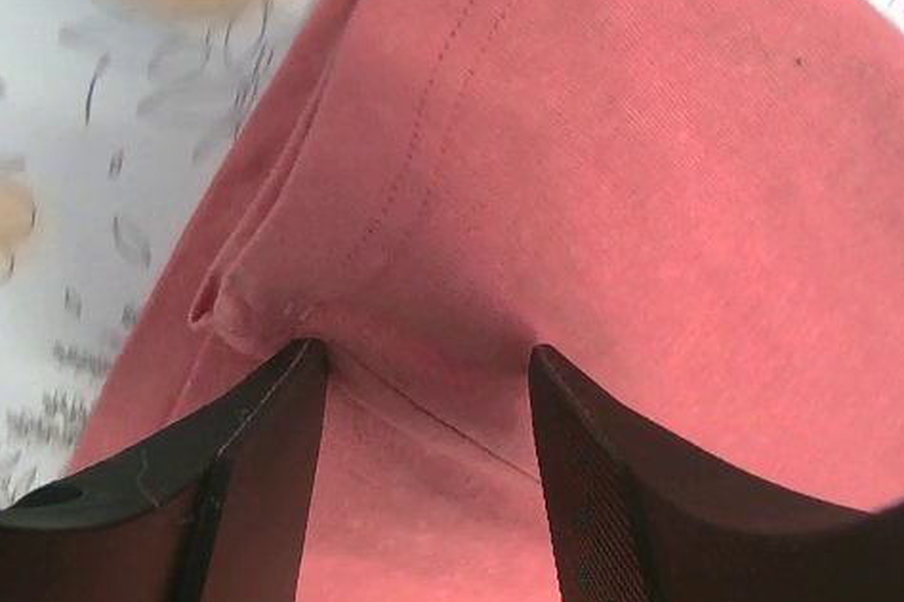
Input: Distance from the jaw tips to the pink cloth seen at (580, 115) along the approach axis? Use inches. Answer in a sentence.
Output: Along where the gripper points, the separation between its tips and the pink cloth seen at (580, 115) is 1.0 in.
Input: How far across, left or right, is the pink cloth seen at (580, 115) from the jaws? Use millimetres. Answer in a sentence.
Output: Centering the tool tip on the pink cloth seen at (580, 115) calls for a sideways translation of 29 mm to the right.
